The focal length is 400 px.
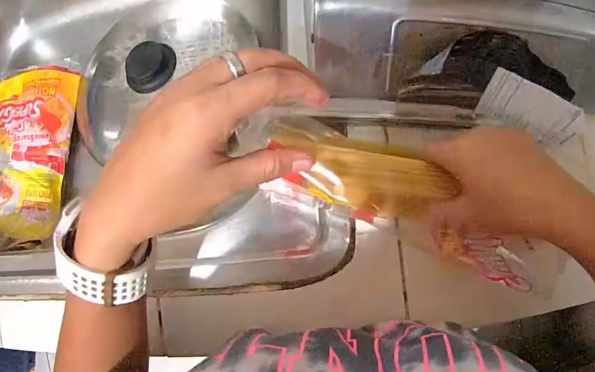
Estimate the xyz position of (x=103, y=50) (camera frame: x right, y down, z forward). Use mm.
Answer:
(-292, -198, 511)

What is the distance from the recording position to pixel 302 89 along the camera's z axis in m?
0.19

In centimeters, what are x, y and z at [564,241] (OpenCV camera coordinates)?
(16.0, 3.2, 19.8)

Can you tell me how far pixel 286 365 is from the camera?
7.19 inches

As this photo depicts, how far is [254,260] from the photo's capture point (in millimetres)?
310

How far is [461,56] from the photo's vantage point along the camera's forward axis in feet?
0.90

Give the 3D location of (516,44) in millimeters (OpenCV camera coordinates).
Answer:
(168, -117, 265)

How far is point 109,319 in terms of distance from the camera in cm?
20.6

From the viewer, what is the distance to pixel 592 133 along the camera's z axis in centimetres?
31.7

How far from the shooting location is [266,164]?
0.20 m

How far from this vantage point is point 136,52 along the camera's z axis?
435 mm

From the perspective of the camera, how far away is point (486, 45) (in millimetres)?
268
